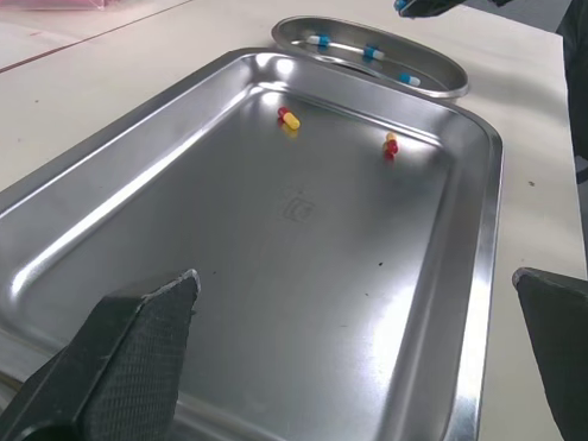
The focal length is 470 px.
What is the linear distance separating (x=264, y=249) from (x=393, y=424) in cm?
10.3

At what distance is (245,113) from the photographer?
33.2 centimetres

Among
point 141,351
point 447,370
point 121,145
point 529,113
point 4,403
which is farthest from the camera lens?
point 529,113

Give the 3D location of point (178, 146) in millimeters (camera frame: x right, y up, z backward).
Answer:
(-68, 43, -284)

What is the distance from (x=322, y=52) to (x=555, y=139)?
8.67 inches

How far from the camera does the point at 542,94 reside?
46.1cm

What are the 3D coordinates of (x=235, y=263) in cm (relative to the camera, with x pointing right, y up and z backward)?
(-2.7, -2.0, -22.1)

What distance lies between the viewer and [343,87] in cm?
36.3

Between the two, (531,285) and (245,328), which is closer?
(531,285)

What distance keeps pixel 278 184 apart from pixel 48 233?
121 millimetres

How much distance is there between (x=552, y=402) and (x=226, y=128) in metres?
0.264

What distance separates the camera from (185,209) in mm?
244

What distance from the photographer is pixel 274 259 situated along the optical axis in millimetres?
227

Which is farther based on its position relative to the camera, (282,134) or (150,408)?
(282,134)

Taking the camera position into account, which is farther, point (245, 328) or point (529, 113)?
point (529, 113)

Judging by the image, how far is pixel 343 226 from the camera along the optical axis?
0.255 meters

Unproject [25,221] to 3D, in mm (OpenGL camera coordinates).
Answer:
(-112, -1, -200)

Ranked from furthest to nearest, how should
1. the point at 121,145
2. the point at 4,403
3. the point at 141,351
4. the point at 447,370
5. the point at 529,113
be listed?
the point at 529,113, the point at 121,145, the point at 447,370, the point at 4,403, the point at 141,351

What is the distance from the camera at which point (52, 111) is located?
0.952ft

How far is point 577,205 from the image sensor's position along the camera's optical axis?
1.024 feet

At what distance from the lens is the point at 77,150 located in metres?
0.231

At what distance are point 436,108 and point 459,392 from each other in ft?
0.808
